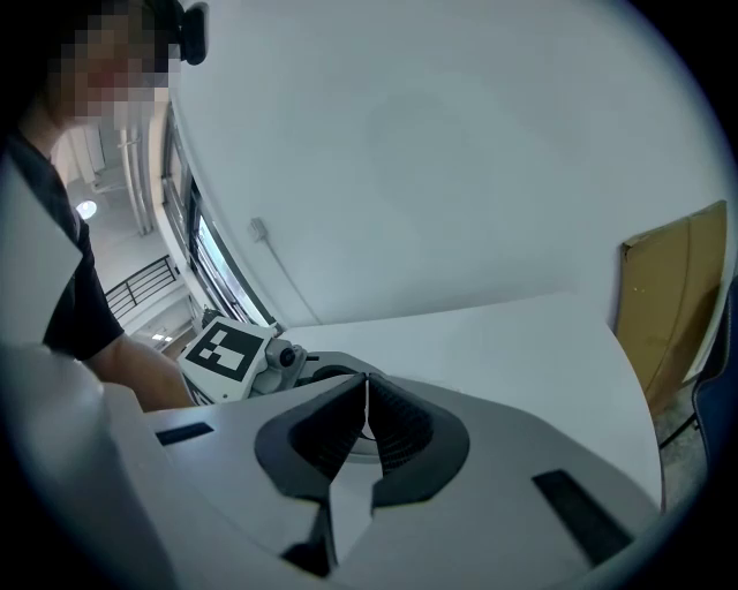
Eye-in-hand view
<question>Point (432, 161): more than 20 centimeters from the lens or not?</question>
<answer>yes</answer>
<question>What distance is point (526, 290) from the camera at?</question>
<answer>About 35.3 centimeters.</answer>
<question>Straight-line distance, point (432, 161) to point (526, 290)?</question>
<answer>38.4 centimeters or so.</answer>
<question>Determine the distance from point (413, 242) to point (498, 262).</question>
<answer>The distance is about 21.8 centimeters.</answer>
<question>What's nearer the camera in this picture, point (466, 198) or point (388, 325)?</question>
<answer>That would be point (466, 198).</answer>
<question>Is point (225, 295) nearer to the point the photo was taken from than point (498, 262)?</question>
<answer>no</answer>
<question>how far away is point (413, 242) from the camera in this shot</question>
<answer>Depth: 43.5 centimeters.</answer>
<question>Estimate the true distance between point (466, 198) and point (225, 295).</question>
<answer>About 322.7 centimeters.</answer>
